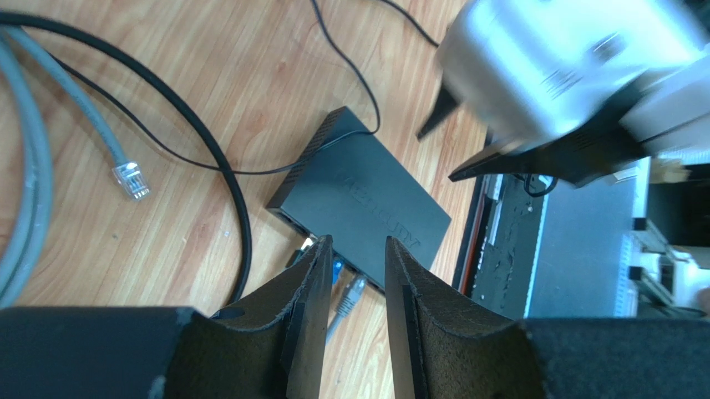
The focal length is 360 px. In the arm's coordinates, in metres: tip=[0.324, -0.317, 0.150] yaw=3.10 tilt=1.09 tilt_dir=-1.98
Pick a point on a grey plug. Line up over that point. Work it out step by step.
Grey plug: pixel (353, 291)
Spot straight below the gripper: (253, 243)
Gap right in the image ≈ 0.082 m
Gap up in the image ≈ -0.039 m
Image right, in the arm's axes = (cos(yaw), sin(yaw)) = (cos(3.10), sin(3.10)) = (-0.999, 0.042)
Image up, in the arm's axes = (-sin(yaw), cos(yaw)) = (-0.042, -0.999)
Move = gap right × image right + gap up × image up = 0.082 × (-0.999, 0.042) + (-0.039) × (-0.042, -0.999) = (-0.080, 0.042) m
New position = tip + move = (0.324, -0.317) + (-0.080, 0.042) = (0.244, -0.275) m
Length of the move = √((-0.080)² + 0.042²) = 0.090 m
Lined up before the move (within 0.02 m)? 0.090 ≥ 0.02, so no
